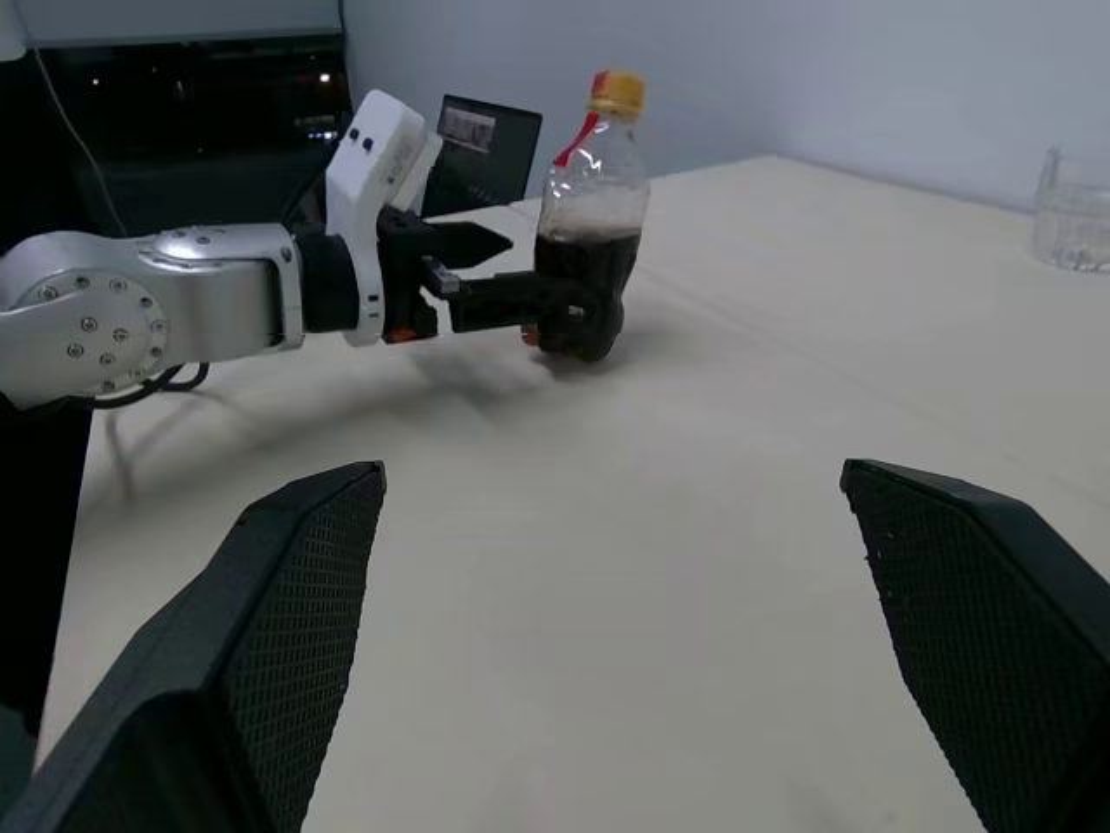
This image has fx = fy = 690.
For a 2 inches opening, is the yellow cap located at (618, 91) narrow enough? (Y/N)
Answer: Y
Please compute the straight-line distance between the bottle located at (599, 190) and the yellow cap located at (618, 91). Tell me briefly.
Answer: Looks like 2.1 inches.
